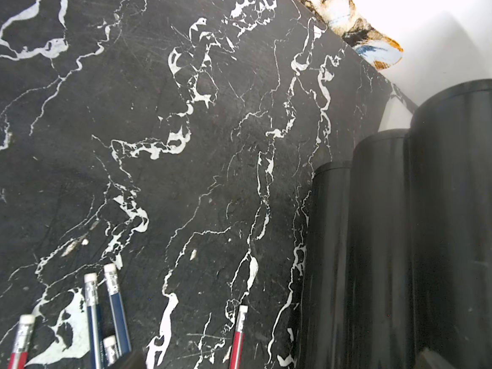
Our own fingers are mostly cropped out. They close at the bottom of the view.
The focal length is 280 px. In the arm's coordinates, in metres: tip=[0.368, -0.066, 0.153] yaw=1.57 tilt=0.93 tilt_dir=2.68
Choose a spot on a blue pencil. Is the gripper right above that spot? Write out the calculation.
Blue pencil: pixel (111, 278)
Where the gripper would land: (183, 338)
Error right in the picture ≈ -0.053 m
Error up in the picture ≈ 0.038 m
Picture right, in the arm's axes = (cos(yaw), sin(yaw)) = (cos(1.57), sin(1.57)) = (0.001, 1.000)
Picture up, in the arm's axes = (-sin(yaw), cos(yaw)) = (-1.000, 0.001)
Move = error right · picture right + error up · picture up = -0.053 · (0.001, 1.000) + 0.038 · (-1.000, 0.001) = (-0.038, -0.053) m
New position = tip + move = (0.368, -0.066) + (-0.038, -0.053) = (0.330, -0.119) m
Length of the move = √((-0.038)² + (-0.053)²) = 0.065 m
Lined up (within 0.02 m)? 0.065 ≥ 0.02, so no
